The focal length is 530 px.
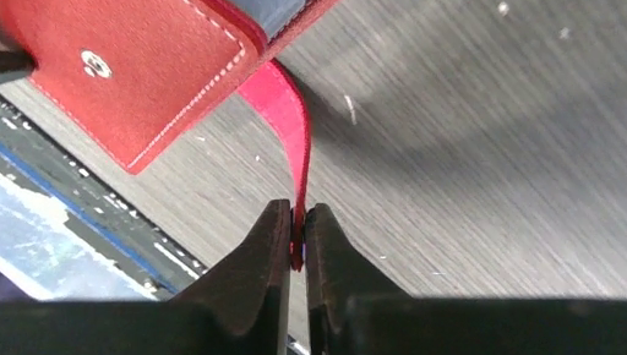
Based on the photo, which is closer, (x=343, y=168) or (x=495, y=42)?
(x=495, y=42)

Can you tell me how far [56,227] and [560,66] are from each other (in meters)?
0.365

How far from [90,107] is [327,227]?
0.254 feet

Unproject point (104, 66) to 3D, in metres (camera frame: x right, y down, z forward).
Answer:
(-0.050, -0.026, 0.124)

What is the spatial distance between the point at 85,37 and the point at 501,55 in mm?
91

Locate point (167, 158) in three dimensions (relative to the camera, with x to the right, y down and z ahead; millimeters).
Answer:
(-59, -8, 213)

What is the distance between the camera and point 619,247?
131 mm

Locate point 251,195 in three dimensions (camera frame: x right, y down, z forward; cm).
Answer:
(-2.4, 0.7, 20.3)

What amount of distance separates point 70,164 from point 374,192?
188 millimetres

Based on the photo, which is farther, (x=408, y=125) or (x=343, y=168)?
(x=343, y=168)

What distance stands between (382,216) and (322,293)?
90 millimetres

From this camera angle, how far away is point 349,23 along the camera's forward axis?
116 mm

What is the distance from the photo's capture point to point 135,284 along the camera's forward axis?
395 millimetres

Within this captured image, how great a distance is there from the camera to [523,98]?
11.0cm

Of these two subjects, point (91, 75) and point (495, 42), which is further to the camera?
point (91, 75)

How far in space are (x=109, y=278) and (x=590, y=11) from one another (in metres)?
0.402

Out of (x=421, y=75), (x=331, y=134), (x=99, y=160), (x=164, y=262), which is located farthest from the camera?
(x=164, y=262)

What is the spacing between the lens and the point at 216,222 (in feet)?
0.789

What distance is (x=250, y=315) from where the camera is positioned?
0.234ft

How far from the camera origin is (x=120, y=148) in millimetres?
157

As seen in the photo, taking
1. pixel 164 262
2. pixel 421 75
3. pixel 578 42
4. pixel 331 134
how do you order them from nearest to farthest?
pixel 578 42 < pixel 421 75 < pixel 331 134 < pixel 164 262

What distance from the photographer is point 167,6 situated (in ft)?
0.306

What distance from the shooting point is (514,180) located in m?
0.130
